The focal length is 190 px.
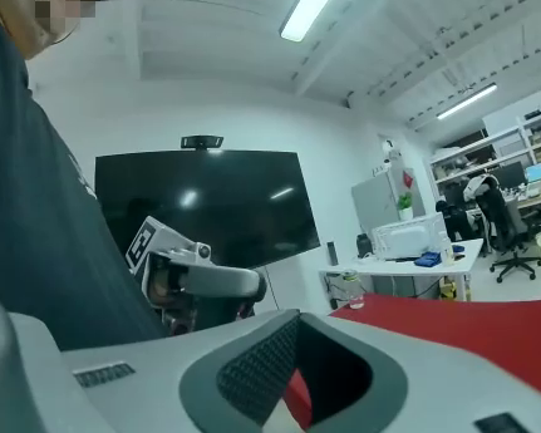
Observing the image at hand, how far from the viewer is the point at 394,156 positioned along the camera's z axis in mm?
2180

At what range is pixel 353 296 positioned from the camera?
75.7 centimetres

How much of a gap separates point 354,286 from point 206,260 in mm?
723

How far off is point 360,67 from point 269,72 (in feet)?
3.79

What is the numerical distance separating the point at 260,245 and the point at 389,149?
2.27 meters

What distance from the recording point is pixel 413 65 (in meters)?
1.69

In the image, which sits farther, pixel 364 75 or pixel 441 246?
pixel 364 75

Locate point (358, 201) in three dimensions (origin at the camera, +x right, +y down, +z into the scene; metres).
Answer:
(0.973, -0.171, 1.956)

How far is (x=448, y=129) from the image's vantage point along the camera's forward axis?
3.06 meters

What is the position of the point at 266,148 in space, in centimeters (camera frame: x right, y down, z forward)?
(-4.6, -63.5, 173.4)

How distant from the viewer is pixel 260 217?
113.9 cm

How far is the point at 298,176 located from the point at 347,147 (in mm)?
1254

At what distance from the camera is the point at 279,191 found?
4.030 ft

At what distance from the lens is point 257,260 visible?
1077 millimetres

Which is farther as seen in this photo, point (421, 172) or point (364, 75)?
point (421, 172)

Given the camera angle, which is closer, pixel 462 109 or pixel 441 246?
pixel 441 246

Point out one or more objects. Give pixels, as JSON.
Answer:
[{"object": "red table", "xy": [519, 354]}]

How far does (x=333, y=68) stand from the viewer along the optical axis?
186.2 cm
